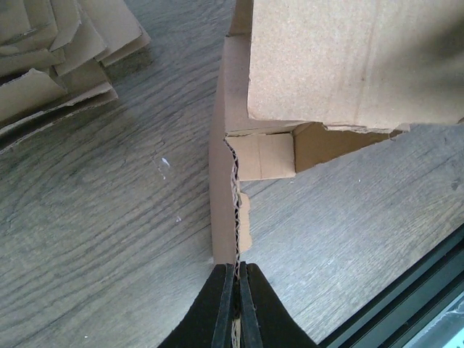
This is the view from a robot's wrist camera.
**If I'm the end effector, what's the offset to the box at x=328, y=79 from my fingertips? Measure in inches. Reply in plain English.**
Looks like 1.2 in to the right, 2.4 in up and 1.1 in forward.

